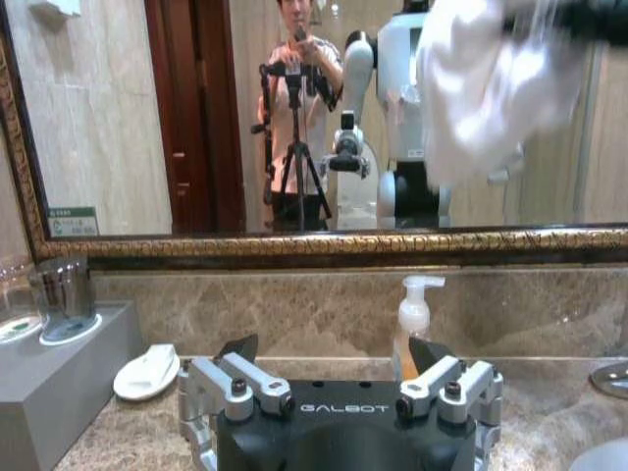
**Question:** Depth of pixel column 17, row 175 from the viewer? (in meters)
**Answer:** Estimated at 0.542 meters.

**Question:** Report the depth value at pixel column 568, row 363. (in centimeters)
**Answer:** Around 52.9 centimeters.

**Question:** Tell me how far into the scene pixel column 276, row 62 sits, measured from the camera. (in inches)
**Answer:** That's 58.6 inches.

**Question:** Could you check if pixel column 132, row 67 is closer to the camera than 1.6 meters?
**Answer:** yes

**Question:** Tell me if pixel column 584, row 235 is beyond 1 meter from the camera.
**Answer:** no

